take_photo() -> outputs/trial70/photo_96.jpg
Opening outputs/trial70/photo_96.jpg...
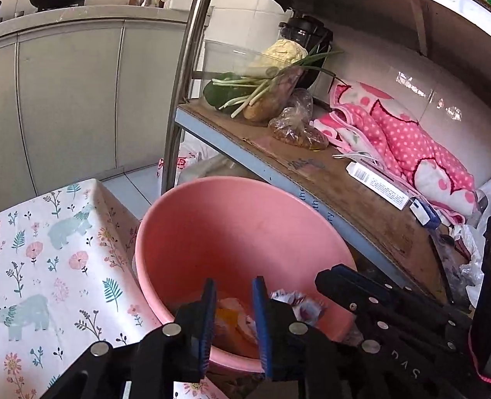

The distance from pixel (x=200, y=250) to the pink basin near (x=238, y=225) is 6 centimeters.
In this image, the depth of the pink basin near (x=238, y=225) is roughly 33 centimeters.
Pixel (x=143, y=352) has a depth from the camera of 6 centimeters.
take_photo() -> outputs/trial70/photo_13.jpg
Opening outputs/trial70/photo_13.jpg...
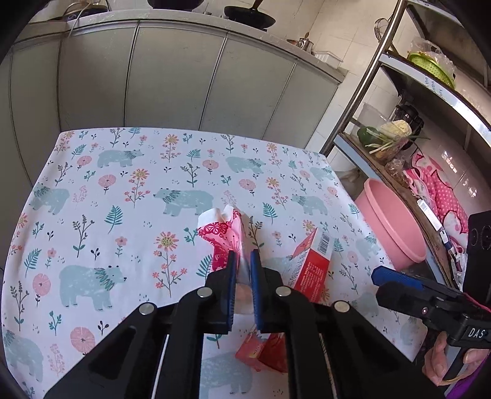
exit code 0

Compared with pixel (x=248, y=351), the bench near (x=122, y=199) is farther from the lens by 7 centimeters.
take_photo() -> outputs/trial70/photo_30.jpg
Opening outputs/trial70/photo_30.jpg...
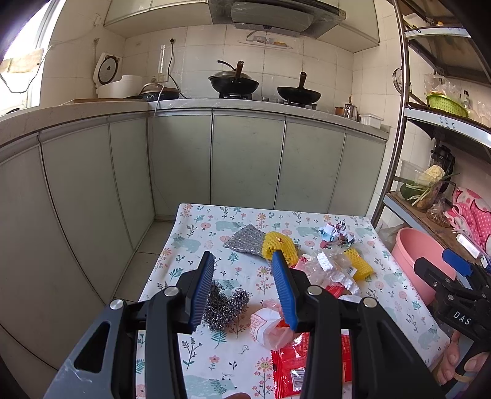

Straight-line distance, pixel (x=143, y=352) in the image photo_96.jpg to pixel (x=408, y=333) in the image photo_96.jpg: 13 centimeters.
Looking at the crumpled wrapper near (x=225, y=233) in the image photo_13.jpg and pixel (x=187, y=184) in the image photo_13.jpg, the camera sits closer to the crumpled wrapper near (x=225, y=233) in the image photo_13.jpg.
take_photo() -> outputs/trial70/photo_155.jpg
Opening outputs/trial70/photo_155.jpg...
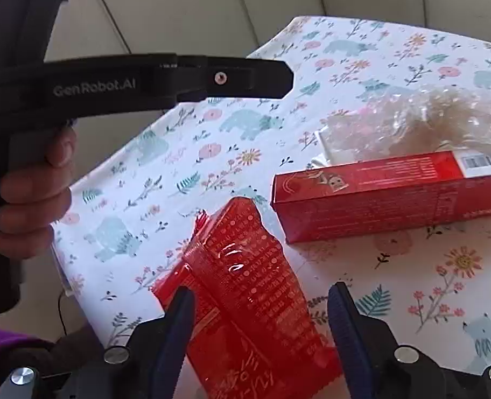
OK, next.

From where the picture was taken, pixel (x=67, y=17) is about 52 centimeters away.
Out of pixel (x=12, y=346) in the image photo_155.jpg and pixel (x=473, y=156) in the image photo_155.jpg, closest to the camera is pixel (x=473, y=156) in the image photo_155.jpg.
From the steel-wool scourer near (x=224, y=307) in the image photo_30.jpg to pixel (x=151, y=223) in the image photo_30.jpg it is 109 centimeters.
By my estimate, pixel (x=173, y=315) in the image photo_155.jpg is 10 centimeters from the camera.
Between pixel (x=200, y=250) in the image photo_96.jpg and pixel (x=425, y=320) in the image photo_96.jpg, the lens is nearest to pixel (x=425, y=320) in the image photo_96.jpg.
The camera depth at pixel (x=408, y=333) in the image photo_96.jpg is 9 centimeters.
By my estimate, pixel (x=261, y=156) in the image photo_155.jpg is 27 centimeters from the camera.
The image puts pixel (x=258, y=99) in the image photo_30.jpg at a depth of 137 centimeters.
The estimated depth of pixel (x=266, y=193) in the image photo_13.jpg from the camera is 26 centimeters.
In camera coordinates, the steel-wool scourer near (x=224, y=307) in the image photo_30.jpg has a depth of 21 centimeters.
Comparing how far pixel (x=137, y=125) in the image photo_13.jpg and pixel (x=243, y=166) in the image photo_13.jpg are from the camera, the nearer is pixel (x=243, y=166) in the image photo_13.jpg.
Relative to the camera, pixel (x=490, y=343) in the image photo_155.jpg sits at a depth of 12 centimeters.
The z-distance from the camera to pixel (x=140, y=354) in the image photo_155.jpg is 8 centimeters.
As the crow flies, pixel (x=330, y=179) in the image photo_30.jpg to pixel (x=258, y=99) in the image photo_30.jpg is 87 centimeters.
